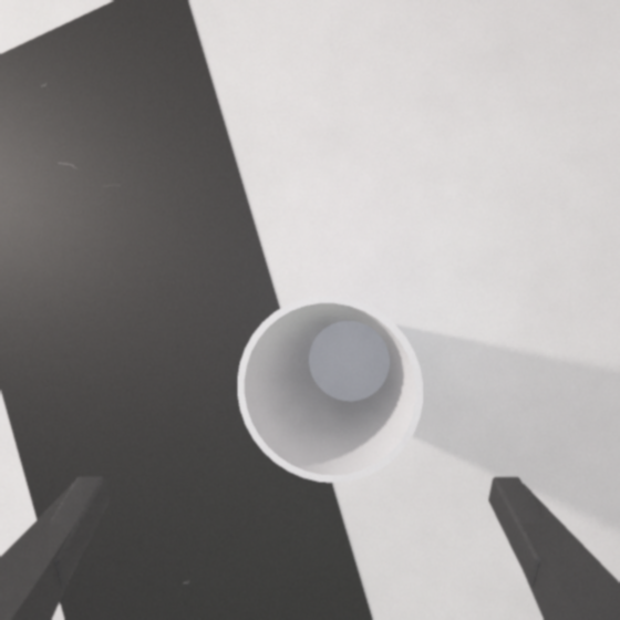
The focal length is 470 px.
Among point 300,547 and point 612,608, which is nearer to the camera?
point 612,608

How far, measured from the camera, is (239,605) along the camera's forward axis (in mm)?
313

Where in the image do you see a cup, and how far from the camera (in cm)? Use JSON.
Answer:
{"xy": [330, 389], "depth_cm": 29.5}

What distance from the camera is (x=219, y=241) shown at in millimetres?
310

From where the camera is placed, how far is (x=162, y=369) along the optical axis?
31.9cm

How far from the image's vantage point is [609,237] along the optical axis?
0.27 metres

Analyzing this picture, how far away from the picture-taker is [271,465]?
0.31m

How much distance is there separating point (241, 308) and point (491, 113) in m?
0.19

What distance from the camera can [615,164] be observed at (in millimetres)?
267

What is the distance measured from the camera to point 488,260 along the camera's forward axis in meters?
0.28

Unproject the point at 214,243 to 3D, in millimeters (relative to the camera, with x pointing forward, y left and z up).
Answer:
(310, 63, 44)

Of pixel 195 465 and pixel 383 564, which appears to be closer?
pixel 383 564

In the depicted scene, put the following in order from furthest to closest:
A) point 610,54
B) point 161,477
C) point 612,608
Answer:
point 161,477 > point 610,54 > point 612,608

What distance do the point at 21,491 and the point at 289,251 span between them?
26.4 cm

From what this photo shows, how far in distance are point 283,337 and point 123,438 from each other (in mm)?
165

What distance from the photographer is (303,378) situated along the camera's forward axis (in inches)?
11.11

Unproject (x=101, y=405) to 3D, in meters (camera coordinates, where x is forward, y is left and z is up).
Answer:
(0.328, 0.146, -0.067)
